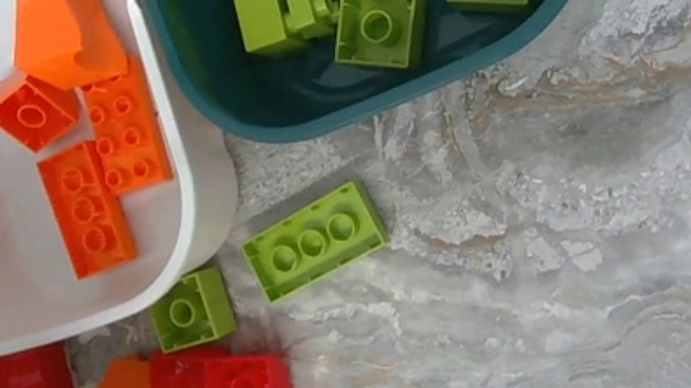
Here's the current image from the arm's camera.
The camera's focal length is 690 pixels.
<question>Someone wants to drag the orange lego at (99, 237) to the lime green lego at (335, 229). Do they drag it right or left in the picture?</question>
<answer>Right.</answer>
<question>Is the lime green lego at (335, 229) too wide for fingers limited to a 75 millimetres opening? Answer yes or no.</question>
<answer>No.</answer>
